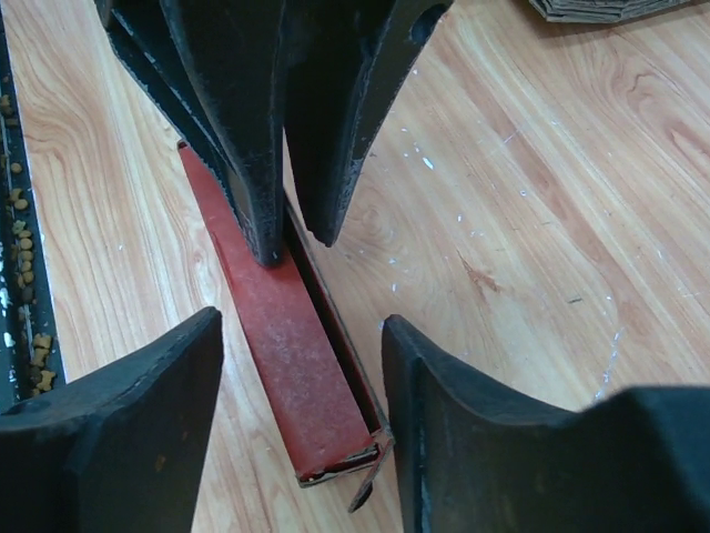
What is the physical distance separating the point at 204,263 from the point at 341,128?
14.5cm

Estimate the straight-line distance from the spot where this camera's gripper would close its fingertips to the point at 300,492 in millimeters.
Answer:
92

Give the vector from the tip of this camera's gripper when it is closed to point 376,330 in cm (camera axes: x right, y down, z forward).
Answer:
(2.7, 1.3, 8.1)

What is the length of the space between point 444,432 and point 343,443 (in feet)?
0.195

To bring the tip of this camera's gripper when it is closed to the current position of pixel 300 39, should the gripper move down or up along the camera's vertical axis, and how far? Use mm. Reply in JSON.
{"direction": "up", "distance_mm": 74}

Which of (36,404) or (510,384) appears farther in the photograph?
(510,384)

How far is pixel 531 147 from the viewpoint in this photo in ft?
0.924

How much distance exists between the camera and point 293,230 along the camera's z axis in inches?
5.85

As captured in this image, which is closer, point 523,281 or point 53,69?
point 523,281

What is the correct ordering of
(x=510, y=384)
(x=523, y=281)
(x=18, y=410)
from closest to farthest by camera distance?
1. (x=18, y=410)
2. (x=510, y=384)
3. (x=523, y=281)

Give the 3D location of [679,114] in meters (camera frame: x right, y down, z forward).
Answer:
(0.195, -0.091, 0.298)

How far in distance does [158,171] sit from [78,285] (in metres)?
0.076

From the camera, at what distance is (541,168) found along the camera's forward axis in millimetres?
276

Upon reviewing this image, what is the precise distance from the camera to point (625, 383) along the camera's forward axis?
22.7 cm

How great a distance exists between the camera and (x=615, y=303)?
0.244 m

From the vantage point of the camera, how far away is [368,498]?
199 millimetres

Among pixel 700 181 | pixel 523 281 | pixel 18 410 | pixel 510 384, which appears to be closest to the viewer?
pixel 18 410

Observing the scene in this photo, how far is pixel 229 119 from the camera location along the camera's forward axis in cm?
9.2

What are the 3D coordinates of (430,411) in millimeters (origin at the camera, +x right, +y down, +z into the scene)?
(13, 24, 81)

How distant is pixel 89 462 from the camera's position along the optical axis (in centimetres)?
6.1

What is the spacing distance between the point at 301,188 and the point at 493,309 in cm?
13.0

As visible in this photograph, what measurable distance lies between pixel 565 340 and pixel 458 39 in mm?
204

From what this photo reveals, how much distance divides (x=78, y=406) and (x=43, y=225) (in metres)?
0.214

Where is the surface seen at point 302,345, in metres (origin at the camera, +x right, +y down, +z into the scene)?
(-0.015, 0.023, 0.135)

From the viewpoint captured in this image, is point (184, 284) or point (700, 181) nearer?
point (184, 284)

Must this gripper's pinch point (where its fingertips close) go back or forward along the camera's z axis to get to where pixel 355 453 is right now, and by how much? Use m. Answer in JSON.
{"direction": "back", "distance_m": 0.023}

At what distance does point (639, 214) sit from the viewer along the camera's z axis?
0.874 ft
